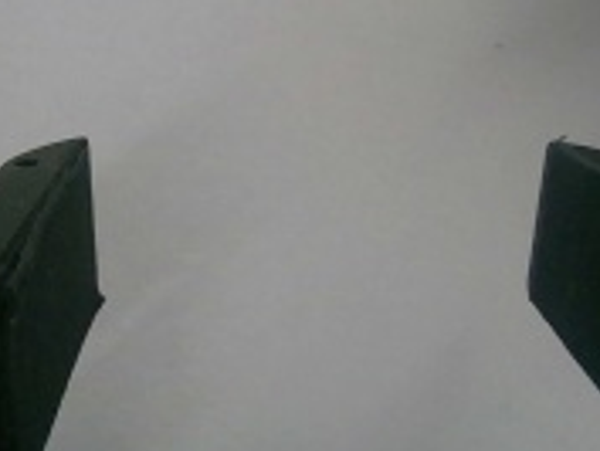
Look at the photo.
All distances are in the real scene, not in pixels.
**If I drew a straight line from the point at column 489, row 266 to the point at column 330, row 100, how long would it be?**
66 mm.

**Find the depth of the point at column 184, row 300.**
172 mm.

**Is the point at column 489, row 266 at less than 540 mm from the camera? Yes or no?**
Yes.

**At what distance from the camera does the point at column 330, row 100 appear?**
218 mm.

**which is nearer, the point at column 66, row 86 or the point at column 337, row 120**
The point at column 66, row 86.

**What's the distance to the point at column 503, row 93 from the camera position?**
253 mm.

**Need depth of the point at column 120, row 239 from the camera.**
171 mm.

